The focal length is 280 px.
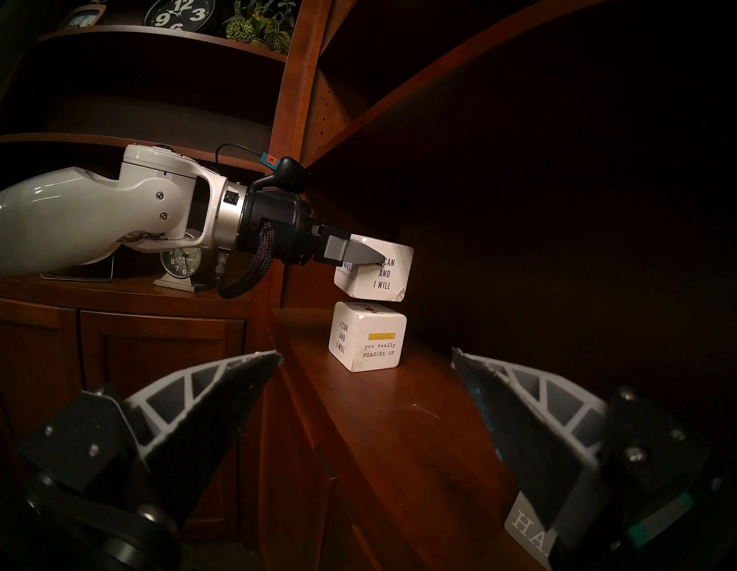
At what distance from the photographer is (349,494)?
0.200 meters

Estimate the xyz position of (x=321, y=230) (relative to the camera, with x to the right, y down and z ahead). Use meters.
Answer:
(-0.045, -0.053, 0.295)

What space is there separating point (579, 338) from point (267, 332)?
1.751ft

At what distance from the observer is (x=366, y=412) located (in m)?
0.269

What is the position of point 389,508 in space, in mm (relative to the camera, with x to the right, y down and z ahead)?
(16, 144, 159)

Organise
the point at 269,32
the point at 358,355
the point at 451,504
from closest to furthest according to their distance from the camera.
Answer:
the point at 451,504 < the point at 358,355 < the point at 269,32

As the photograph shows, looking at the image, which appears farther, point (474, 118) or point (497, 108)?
point (474, 118)

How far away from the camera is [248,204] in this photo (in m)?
0.280

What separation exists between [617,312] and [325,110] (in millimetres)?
638

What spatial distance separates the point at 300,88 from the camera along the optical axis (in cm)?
55.1

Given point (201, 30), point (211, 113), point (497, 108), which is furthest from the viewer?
point (211, 113)

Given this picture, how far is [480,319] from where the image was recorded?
0.470 meters

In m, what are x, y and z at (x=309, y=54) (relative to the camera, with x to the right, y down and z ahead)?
(-0.118, -0.482, 0.538)

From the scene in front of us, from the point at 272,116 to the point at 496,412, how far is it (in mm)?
983

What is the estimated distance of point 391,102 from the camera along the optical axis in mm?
237

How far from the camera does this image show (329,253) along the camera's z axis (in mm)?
294

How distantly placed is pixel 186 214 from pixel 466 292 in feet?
1.461

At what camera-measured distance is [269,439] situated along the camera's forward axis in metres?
0.513

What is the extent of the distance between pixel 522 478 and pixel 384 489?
0.459 feet

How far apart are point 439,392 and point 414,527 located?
19.8cm

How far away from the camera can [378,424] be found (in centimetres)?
25.2

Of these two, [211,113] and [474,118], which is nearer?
[474,118]

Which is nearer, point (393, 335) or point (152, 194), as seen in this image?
point (152, 194)
